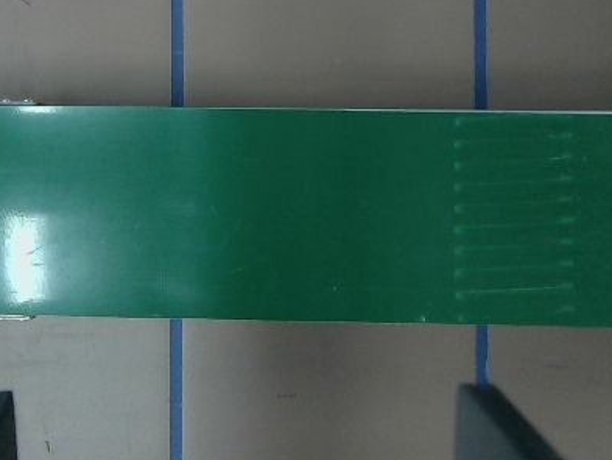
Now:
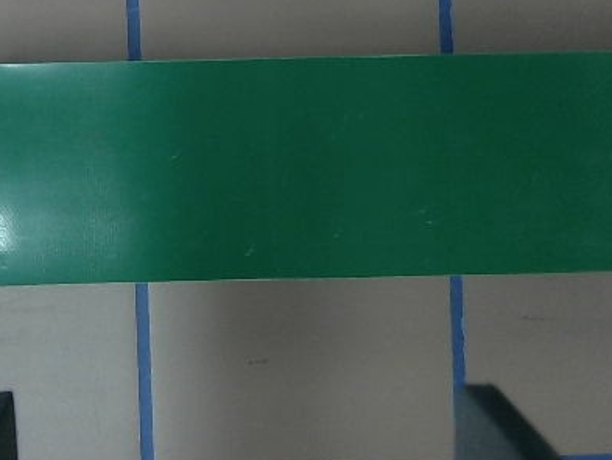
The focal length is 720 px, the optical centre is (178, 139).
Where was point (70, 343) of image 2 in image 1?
[106, 369]
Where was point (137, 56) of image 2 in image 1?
[181, 100]
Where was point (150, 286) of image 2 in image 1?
[183, 321]
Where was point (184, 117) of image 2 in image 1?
[224, 163]
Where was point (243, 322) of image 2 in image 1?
[273, 357]
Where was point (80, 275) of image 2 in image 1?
[119, 309]
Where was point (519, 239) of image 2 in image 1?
[545, 293]
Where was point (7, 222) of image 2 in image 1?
[52, 255]
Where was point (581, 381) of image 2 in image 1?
[603, 430]
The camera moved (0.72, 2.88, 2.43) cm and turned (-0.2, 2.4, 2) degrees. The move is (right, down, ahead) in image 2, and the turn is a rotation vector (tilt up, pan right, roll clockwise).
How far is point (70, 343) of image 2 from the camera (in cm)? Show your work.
Same point in image 1: (106, 369)
Lens distortion: small
Corrected for the turn = (106, 369) rotated by (0.2, -2.4, -2) degrees = (84, 370)
Disparity in y = 370 - 343 = 27 px
Pixels from centre = 370 - 139 = 231 px
Depth = (focal length * move down - pixels from centre * move ahead) / disparity = (720 * 2.88 - 231 * 2.43) / 27 = (2073.6 - 561.33) / 27 = 1512.27 / 27 = 56.0 cm
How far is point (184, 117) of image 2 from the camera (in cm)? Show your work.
Same point in image 1: (224, 163)
Lens distortion: small
Corrected for the turn = (224, 163) rotated by (0.2, -2.4, -2) degrees = (195, 159)
Disparity in y = 159 - 117 = 42 px
Pixels from centre = 159 - 139 = 20 px
Depth = (focal length * move down - pixels from centre * move ahead) / disparity = (720 * 2.88 - 20 * 2.43) / 42 = (2073.6 - 48.6) / 42 = 2025 / 42 = 48.2 cm
